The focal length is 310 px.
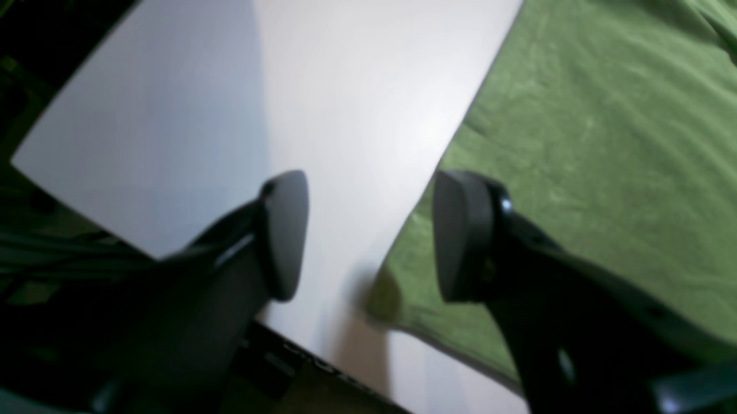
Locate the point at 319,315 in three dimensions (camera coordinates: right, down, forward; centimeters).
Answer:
(-2.9, 5.5, 16.2)

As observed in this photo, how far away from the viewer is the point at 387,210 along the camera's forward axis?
0.587 ft

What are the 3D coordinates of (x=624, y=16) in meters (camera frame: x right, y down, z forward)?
(0.182, -0.142, 0.225)

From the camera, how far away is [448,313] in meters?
0.168

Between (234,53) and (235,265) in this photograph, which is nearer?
(235,265)

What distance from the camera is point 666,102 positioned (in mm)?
213

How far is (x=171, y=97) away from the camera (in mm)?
181

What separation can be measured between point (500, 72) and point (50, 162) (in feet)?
0.885

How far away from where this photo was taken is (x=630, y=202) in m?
0.194

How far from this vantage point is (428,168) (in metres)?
0.187

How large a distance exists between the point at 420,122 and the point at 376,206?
0.195 feet

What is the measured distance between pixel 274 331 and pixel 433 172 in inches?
4.86

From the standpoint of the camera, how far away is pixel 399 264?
17.3 cm

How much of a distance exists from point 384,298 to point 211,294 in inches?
4.60

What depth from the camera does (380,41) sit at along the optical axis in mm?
202

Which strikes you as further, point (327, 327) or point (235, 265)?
point (327, 327)

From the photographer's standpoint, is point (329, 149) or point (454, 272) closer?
point (454, 272)

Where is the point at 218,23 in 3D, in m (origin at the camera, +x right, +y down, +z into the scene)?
(-0.097, -0.116, 0.193)

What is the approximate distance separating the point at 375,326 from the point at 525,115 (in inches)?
6.32

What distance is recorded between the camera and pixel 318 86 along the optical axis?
0.627ft

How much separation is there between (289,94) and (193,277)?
154 millimetres
